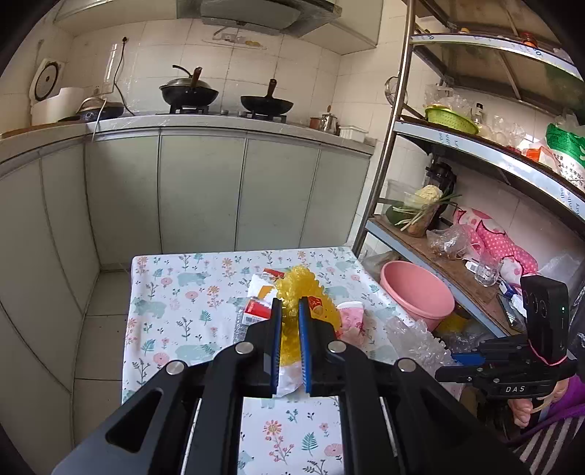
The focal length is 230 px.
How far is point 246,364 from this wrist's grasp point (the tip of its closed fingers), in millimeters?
60

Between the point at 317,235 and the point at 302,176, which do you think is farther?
the point at 317,235

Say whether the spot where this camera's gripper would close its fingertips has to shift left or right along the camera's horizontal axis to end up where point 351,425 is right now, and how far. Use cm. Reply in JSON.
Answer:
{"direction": "right", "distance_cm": 1.6}

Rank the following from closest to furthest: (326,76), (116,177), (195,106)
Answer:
(116,177), (195,106), (326,76)

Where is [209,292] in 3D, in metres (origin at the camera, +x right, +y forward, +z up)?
(-0.141, 0.370, -0.077)

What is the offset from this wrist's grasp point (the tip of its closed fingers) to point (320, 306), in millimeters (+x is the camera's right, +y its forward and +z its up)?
(20, 13, -3)

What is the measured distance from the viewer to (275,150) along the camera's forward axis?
997mm

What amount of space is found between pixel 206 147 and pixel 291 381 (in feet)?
3.080

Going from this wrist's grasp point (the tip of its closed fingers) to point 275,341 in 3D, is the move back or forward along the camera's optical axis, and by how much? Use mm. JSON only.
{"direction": "back", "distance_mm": 47}

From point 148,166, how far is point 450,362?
3.598 ft

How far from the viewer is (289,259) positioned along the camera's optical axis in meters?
0.503

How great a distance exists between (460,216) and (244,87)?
1459 millimetres

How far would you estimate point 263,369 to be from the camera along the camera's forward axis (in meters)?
0.072

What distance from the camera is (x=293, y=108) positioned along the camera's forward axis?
4.645 feet

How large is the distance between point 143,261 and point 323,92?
1705 millimetres

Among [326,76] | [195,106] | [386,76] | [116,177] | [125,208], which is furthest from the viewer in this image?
[326,76]

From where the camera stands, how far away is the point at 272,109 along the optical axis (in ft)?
3.499

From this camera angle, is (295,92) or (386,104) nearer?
(386,104)

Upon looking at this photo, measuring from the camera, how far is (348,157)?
1.182m

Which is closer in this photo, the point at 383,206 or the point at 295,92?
the point at 383,206

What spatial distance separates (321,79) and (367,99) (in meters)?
0.443

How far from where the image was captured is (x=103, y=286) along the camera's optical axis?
2.691 feet

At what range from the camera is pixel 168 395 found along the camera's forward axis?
2.05 inches

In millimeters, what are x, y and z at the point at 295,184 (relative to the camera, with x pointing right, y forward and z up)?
(25, 1141, 334)

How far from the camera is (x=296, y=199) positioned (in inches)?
46.96

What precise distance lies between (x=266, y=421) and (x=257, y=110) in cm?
129.4

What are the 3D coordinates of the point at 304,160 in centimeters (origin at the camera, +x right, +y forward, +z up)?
(6.9, 108.7, 44.6)
